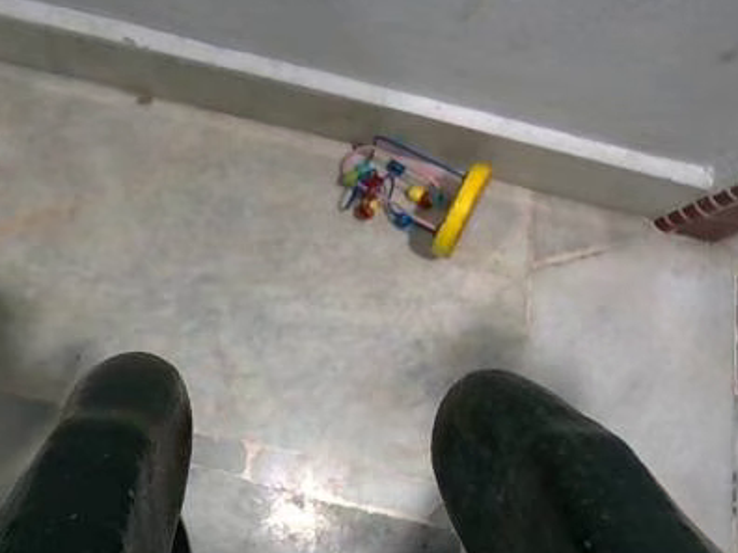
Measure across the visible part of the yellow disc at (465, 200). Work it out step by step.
True size ≈ 8.3 cm
Edge pixels: (437, 256), (484, 165)
Size in pixels = sqrt((484 - 437)^2 + (256 - 165)^2) = 102 px
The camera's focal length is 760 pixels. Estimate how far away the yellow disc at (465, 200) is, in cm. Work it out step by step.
Depth = focal length * true size / size in pixels = 760 * 8.3 / 102 = 61.8 cm
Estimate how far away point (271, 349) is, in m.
0.67
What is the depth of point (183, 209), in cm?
68.2
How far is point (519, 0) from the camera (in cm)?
48.9
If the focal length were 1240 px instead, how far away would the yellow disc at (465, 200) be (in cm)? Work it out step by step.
Depth = focal length * true size / size in pixels = 1240 * 8.3 / 102 = 100.9 cm
